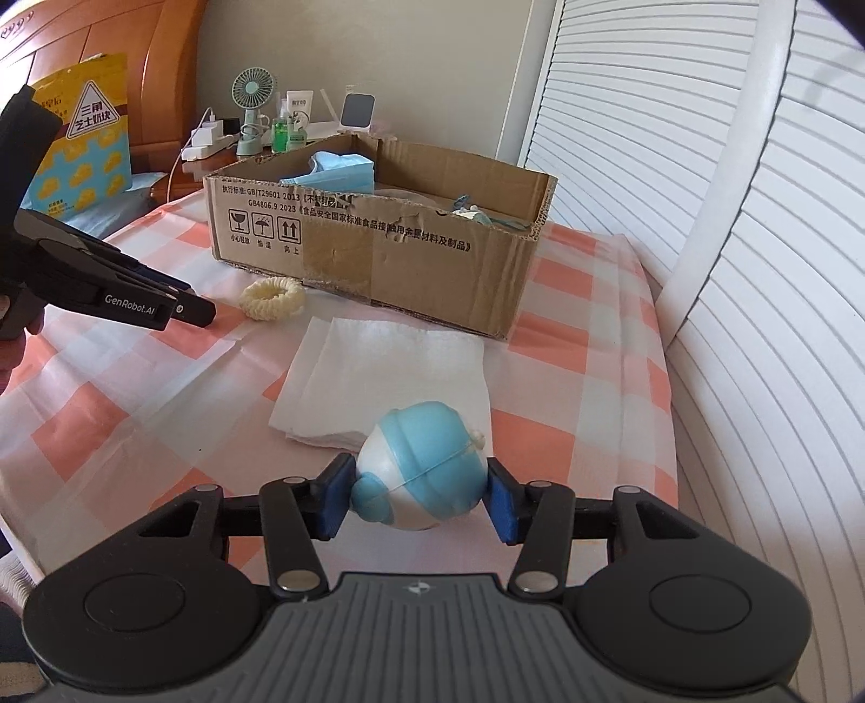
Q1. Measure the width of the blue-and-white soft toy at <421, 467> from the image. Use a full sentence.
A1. A gripper closing on the blue-and-white soft toy at <421, 467> needs an opening of about 4.0 cm.

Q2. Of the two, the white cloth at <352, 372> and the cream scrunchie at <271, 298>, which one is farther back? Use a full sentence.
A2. Comparing how far the white cloth at <352, 372> and the cream scrunchie at <271, 298> are from the camera, the farther is the cream scrunchie.

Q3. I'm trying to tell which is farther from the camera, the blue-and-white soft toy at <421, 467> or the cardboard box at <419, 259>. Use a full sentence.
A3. Of the blue-and-white soft toy at <421, 467> and the cardboard box at <419, 259>, the camera is farther from the cardboard box.

